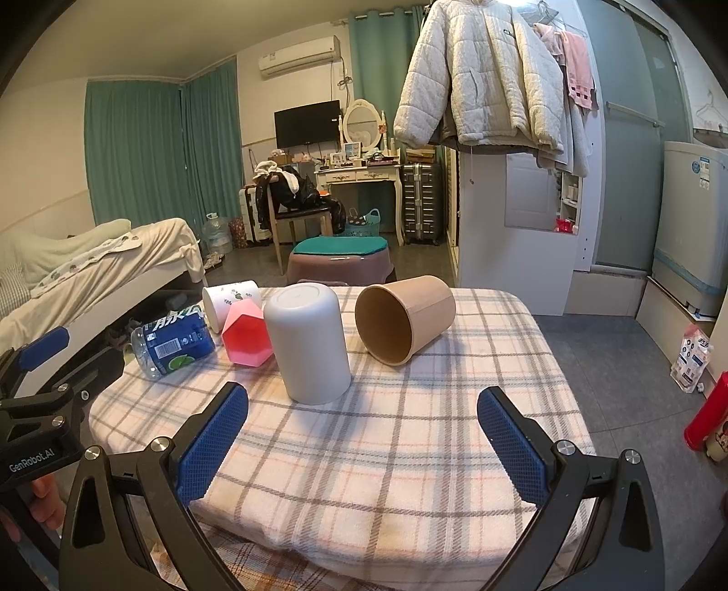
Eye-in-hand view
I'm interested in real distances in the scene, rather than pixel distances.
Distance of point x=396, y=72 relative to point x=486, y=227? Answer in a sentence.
The segment joining point x=486, y=227 and point x=396, y=72 has a length of 2094 millimeters.
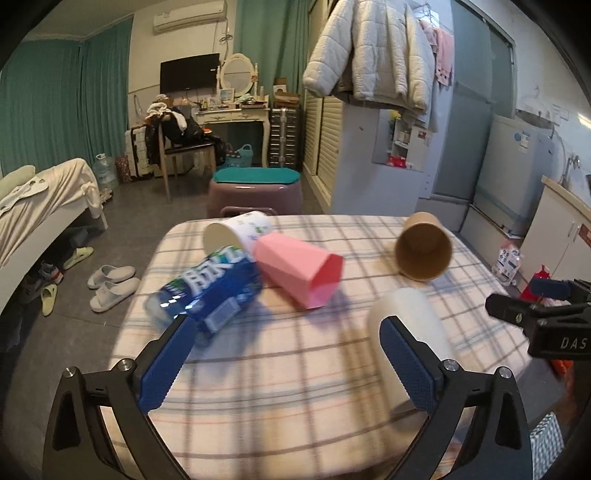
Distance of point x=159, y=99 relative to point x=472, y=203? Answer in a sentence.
The segment joining point x=472, y=203 and point x=159, y=99 has a length of 3173 millimeters.
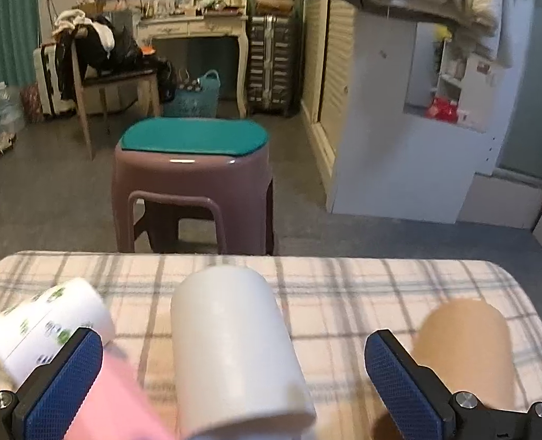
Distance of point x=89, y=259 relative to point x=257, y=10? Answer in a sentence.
The segment joining point x=257, y=10 and point x=89, y=259 has a length of 2071 millimeters.
